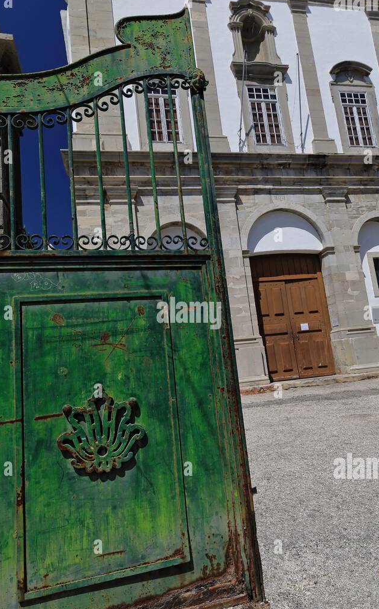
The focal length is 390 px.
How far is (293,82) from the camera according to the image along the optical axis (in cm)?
1408

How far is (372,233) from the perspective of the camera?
13413 millimetres

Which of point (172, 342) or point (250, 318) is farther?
point (250, 318)

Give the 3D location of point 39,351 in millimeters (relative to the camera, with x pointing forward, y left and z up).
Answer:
(1857, 713, -229)

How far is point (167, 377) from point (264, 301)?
10.4m

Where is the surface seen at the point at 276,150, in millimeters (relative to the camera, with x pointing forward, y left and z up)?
(13291, -2808, 4945)

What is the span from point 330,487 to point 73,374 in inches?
103

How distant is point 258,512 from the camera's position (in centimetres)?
293

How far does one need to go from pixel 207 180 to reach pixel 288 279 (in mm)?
10613

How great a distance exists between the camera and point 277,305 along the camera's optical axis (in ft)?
40.0

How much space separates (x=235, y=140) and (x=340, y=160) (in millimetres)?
3441

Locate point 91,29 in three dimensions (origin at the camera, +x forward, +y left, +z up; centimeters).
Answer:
(1275, 297, 827)

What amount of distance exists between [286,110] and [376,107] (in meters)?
3.46

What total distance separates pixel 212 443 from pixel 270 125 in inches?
538

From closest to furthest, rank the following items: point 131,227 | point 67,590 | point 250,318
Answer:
point 67,590 < point 131,227 < point 250,318

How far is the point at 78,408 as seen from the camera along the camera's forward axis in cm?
182

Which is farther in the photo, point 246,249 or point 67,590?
point 246,249

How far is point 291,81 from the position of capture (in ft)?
46.2

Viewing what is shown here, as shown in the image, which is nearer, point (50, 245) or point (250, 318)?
point (50, 245)

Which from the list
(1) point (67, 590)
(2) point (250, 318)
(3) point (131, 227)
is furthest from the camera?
(2) point (250, 318)

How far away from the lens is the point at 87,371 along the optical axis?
1893 millimetres

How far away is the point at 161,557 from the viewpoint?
177 centimetres
